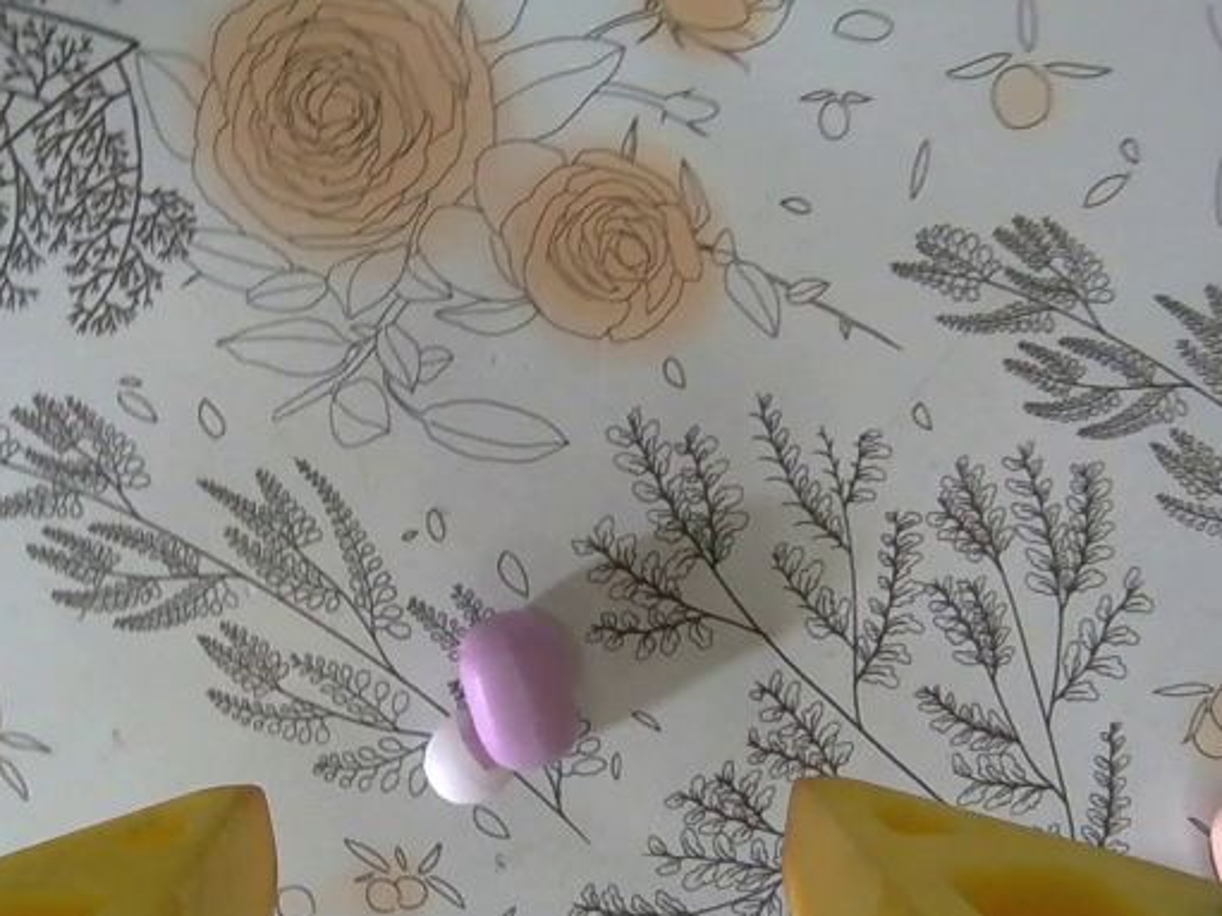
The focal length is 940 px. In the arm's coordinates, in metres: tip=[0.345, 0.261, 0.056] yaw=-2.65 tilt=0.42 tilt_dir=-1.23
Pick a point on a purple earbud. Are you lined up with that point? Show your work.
Purple earbud: pixel (520, 685)
Spot straight below the gripper: (515, 739)
Gap right in the picture ≈ 0.001 m
Gap up in the picture ≈ 0.008 m
Picture right, in the arm's axes = (cos(yaw), sin(yaw)) = (cos(-2.65), sin(-2.65)) = (-0.882, -0.472)
Picture up, in the arm's axes = (-sin(yaw), cos(yaw)) = (0.472, -0.882)
Move = gap right × picture right + gap up × picture up = 0.001 × (-0.882, -0.472) + 0.008 × (0.472, -0.882) = (0.003, -0.008) m
New position = tip + move = (0.345, 0.261) + (0.003, -0.008) = (0.348, 0.253) m
Length of the move = √(0.003² + (-0.008)²) = 0.009 m
Lined up (within 0.02 m)? 0.009 < 0.02, so yes
